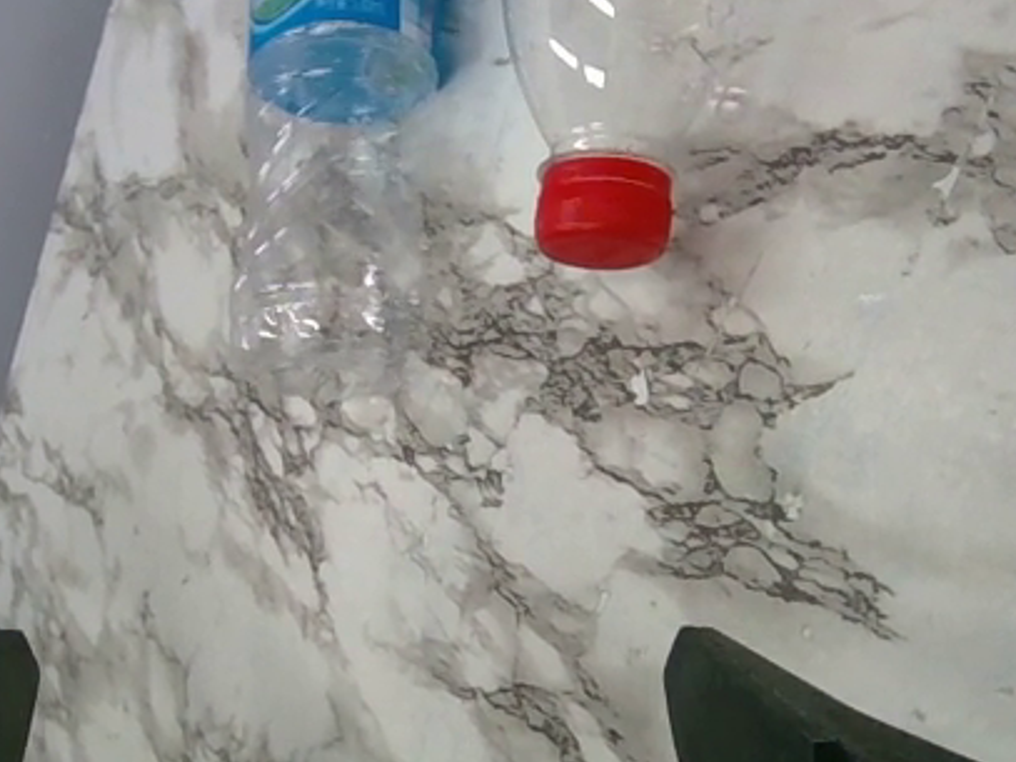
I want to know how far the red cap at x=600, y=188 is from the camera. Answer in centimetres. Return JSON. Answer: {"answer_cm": 24.6}
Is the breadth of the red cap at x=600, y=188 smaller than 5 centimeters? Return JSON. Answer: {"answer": true}
